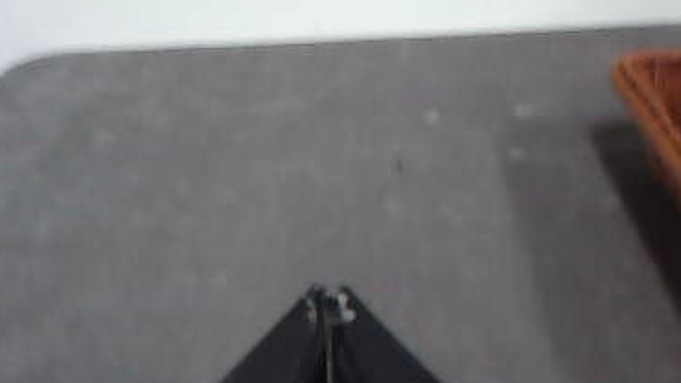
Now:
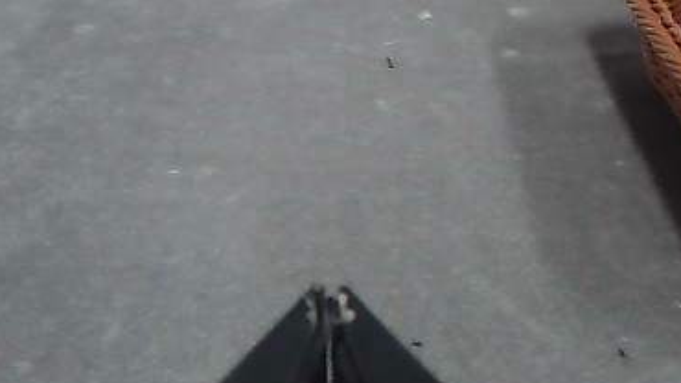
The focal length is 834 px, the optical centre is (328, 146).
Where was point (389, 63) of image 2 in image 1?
[398, 165]
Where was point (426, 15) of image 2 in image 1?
[433, 117]
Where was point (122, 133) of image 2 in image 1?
[139, 242]
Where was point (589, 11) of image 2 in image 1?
[594, 110]
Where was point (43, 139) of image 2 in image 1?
[62, 250]
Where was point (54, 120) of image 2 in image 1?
[73, 231]
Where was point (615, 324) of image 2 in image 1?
out of view
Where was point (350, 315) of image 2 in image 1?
on the gripper
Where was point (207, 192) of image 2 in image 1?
[222, 301]
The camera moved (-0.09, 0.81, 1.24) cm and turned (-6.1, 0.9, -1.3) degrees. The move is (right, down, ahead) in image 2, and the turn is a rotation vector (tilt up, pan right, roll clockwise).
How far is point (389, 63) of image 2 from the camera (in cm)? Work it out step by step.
Match in image 1: (398, 165)
Lens distortion: small
With the camera's turn undone = (398, 165) rotated by (6.1, -0.9, 1.3) degrees = (386, 78)
Parallax in y = 78 - 63 = 15 px
Pixels from centre = 78 - 146 = -68 px
Depth = (focal length × move down - pixels from centre × move ahead) / parallax = (834 × 0.81 - (-68) × 1.24) / 15 = (675.54 - (-84.32)) / 15 = 759.86 / 15 = 50.7 cm
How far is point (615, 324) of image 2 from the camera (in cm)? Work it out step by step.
Match in image 1: out of view, so can't triangulate
Estimated depth ≈ 31.3 cm
